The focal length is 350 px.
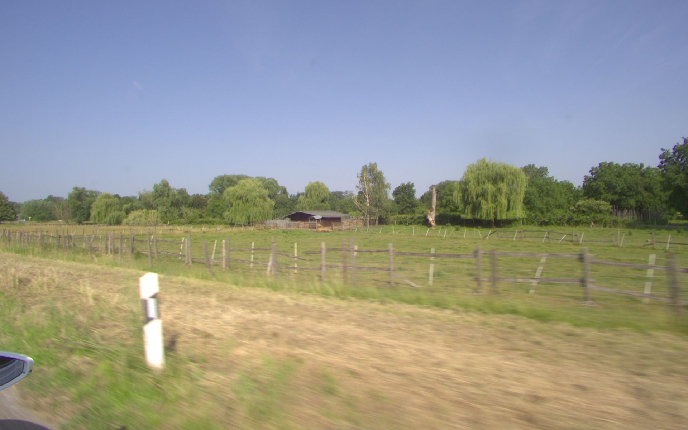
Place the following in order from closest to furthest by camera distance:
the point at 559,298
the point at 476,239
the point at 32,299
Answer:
1. the point at 32,299
2. the point at 559,298
3. the point at 476,239

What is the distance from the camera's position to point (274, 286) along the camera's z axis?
10.0 metres

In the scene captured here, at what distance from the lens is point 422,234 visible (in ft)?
179

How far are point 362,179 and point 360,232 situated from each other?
18.6m

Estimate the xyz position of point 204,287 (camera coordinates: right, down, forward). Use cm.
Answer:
(-381, 173, 960)

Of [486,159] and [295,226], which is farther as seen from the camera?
[295,226]

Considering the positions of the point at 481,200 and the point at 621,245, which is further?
the point at 481,200

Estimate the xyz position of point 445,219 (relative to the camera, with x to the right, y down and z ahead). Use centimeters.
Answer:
(2160, -35, 7534)

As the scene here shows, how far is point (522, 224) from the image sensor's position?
6759cm

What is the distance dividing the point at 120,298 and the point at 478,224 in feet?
238

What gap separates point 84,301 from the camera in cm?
619

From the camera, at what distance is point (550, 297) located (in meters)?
9.98

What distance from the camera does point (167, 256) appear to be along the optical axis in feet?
73.3

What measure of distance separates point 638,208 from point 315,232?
73541mm

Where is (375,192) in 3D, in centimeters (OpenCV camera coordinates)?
(703, -617, 7905)

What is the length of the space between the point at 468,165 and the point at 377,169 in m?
19.8

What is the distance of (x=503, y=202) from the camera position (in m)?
61.4

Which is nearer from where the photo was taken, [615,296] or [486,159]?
[615,296]

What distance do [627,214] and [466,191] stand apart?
33.3m

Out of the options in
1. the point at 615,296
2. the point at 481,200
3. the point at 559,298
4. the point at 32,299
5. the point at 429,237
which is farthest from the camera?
the point at 481,200

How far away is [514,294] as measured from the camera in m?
10.4

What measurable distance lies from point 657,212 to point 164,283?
327 feet

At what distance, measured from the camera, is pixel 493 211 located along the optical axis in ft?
204
